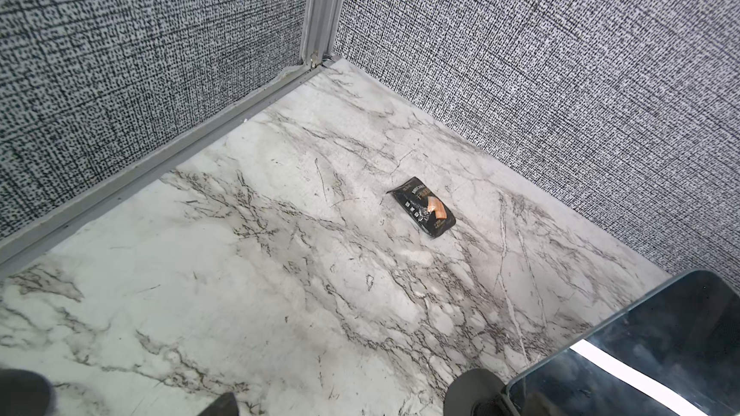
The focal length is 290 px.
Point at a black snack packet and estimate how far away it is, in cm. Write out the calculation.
Location: (434, 217)
Edge pixels: (403, 184), (446, 230)
Apparent size = √((446 - 403)² + (230 - 184)²) = 63 px
Actual size ≈ 7.1 cm
Distance = focal length · actual size / apparent size = 290 · 7.1 / 63 = 32.7 cm
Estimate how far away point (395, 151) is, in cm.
39.7
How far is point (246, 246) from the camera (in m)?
0.249
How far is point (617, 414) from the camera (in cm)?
17.5
